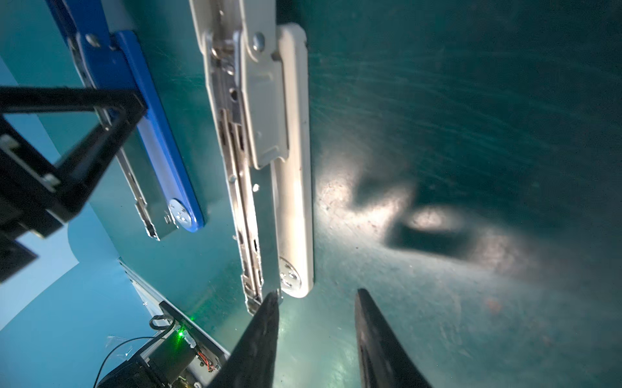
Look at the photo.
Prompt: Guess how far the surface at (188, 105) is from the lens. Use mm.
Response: It's 142 mm away.

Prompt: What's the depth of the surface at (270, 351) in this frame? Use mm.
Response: The camera is 79 mm from the surface at (270, 351).

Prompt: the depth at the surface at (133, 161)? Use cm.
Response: Looks like 15.8 cm.

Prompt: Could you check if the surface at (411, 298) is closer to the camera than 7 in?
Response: Yes

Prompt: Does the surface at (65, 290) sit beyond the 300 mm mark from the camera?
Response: Yes

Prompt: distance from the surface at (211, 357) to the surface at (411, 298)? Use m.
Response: Around 0.435 m.

